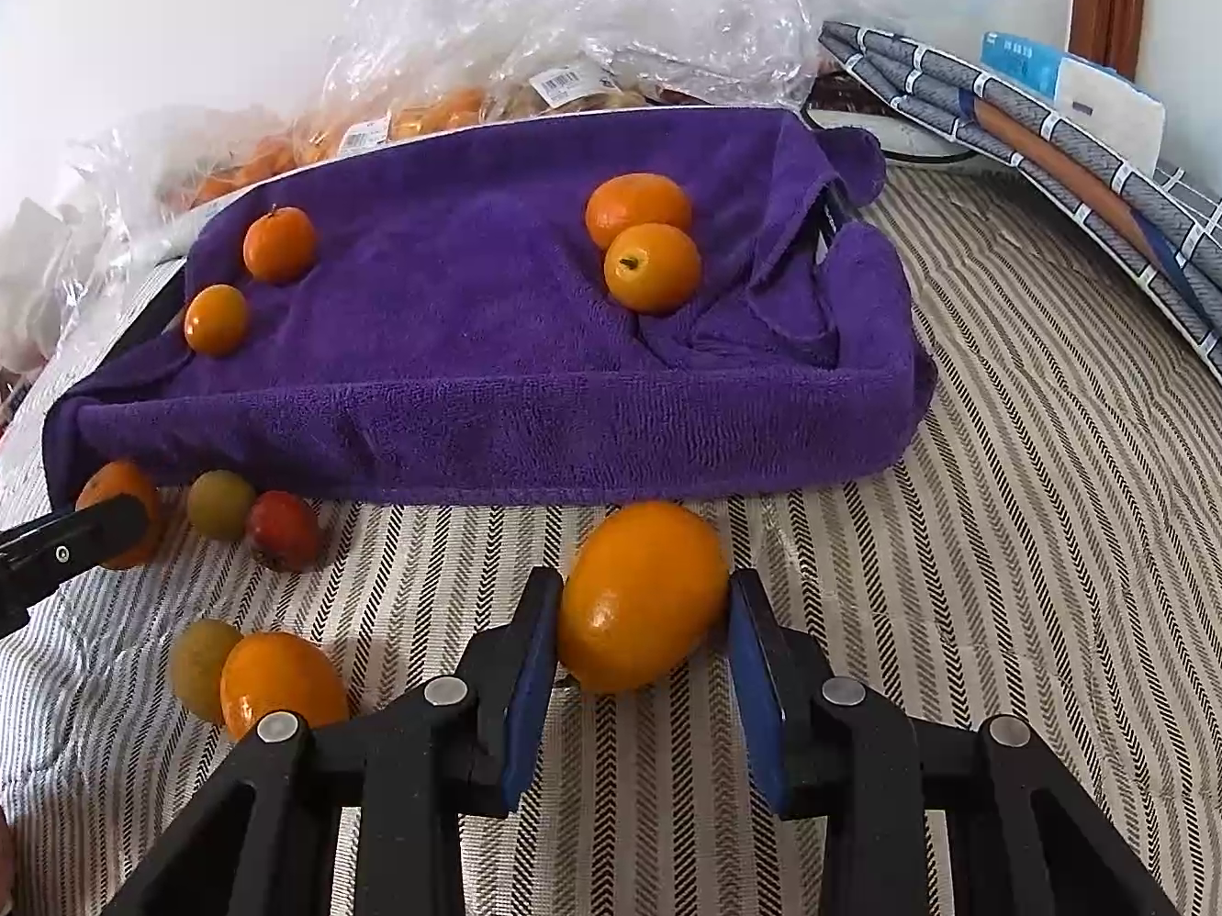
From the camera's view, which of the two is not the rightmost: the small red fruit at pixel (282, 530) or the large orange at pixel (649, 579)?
The small red fruit
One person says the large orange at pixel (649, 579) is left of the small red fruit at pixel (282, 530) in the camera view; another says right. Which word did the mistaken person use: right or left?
Left
